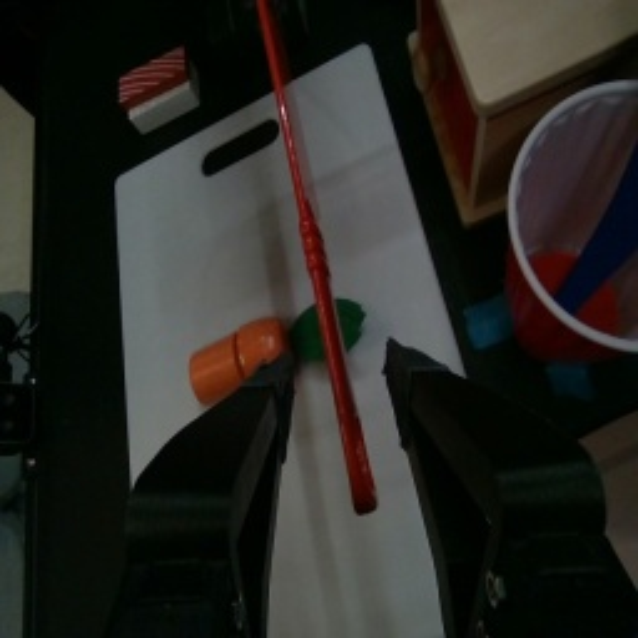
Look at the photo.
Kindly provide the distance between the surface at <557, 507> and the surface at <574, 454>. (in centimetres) Straight-line distance, the surface at <557, 507> to the surface at <574, 454>: 0.9 centimetres.
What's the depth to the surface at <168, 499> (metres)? The surface at <168, 499> appears at a camera distance of 0.070 metres.
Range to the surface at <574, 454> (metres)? The range from the camera to the surface at <574, 454> is 0.075 metres.
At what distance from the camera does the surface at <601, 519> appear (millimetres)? Looking through the camera, the surface at <601, 519> is about 72 millimetres away.
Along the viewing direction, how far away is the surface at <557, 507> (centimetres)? The surface at <557, 507> lies at roughly 7.1 centimetres from the camera.
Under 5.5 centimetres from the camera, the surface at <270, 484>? no
